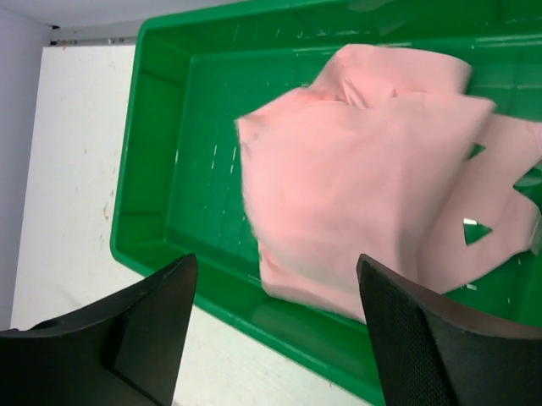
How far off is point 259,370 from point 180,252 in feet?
0.493

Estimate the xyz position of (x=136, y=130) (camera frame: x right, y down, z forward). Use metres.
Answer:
(-0.146, -0.080, 0.342)

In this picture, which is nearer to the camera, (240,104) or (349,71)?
(349,71)

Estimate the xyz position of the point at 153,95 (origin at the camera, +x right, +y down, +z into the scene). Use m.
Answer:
(-0.130, -0.119, 0.348)

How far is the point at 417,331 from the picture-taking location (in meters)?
0.084

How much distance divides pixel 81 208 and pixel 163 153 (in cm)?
24.4

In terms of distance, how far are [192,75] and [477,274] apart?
33.7cm

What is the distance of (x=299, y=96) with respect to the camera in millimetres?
264

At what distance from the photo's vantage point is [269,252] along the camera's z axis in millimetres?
274

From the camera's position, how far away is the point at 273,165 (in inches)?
10.01

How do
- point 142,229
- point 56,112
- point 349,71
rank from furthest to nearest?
point 56,112
point 142,229
point 349,71

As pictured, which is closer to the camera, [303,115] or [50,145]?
[303,115]

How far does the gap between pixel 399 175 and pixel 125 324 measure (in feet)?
0.621

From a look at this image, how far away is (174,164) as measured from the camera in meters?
0.385

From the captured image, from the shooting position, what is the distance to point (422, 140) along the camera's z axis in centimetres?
21.2

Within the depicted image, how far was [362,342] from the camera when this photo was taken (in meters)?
0.238

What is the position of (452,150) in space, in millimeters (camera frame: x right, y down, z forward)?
(111, -37, 209)

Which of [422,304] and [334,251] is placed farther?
[334,251]

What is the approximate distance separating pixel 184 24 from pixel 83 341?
12.07 inches

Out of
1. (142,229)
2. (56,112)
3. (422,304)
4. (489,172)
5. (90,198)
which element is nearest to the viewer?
(422,304)

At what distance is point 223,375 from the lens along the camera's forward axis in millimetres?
344

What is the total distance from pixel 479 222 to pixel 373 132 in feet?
0.297

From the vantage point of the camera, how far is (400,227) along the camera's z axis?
8.96 inches
